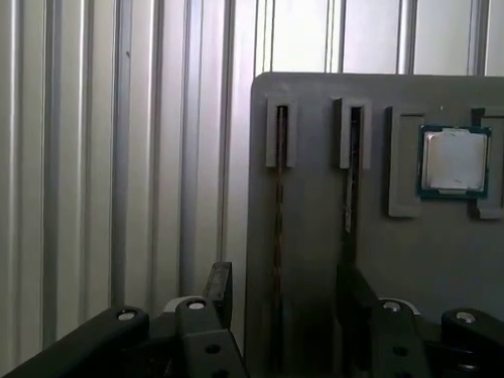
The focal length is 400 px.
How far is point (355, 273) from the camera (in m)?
0.137
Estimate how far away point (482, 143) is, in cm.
20.1
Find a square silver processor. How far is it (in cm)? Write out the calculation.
Pixel: (454, 159)
Endpoints: (452, 192), (456, 129)
Span in the image = √((456 − 452)² + (192 − 129)²) = 63 px
Real span ≈ 3.2 cm
Distance = focal length × real span / span in the image = 400 × 3.2 / 63 = 20.3 cm
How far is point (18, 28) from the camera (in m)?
0.223
